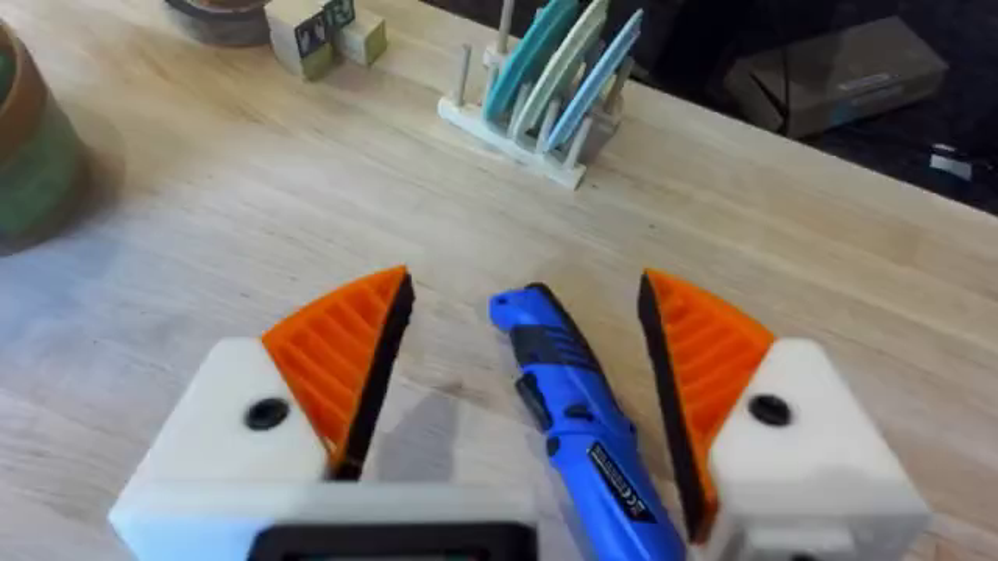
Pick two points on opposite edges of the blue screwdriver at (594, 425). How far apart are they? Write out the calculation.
Actual span ≈ 5.1 cm
Opposite edges: (545, 446), (624, 413)
Span in pixels = √((624 - 545)² + (446 - 413)²) = 86 px
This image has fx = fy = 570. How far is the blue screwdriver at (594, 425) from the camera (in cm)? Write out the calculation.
Depth = focal length · actual span / span in pixels = 570 · 5.1 / 86 = 33.8 cm
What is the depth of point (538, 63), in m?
0.384
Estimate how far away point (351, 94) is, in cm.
46.1
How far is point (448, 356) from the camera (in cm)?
37.7
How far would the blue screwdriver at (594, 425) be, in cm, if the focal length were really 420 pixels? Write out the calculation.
Depth = focal length · actual span / span in pixels = 420 · 5.1 / 86 = 24.9 cm
